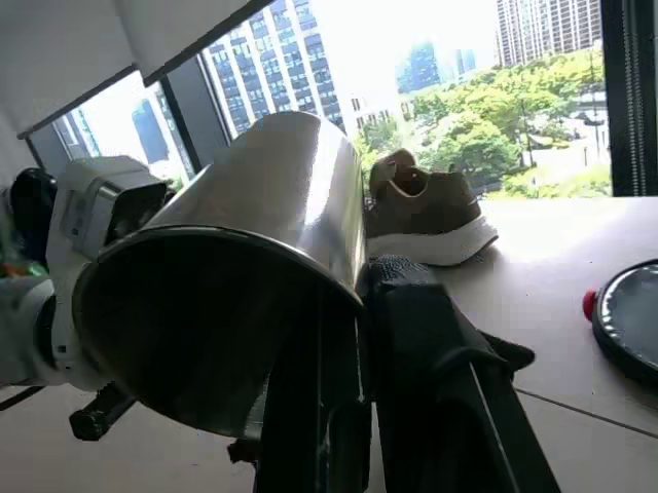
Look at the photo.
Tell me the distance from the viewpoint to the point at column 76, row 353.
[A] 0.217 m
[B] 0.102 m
[A]
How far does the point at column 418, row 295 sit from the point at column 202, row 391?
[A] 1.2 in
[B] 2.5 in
[B]
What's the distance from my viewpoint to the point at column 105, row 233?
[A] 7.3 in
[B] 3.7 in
[A]
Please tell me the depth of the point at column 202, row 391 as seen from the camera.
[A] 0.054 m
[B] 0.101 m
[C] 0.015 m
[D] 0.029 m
[B]
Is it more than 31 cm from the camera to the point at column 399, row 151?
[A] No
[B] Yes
[B]
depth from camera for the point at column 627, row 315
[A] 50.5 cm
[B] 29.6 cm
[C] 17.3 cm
[B]
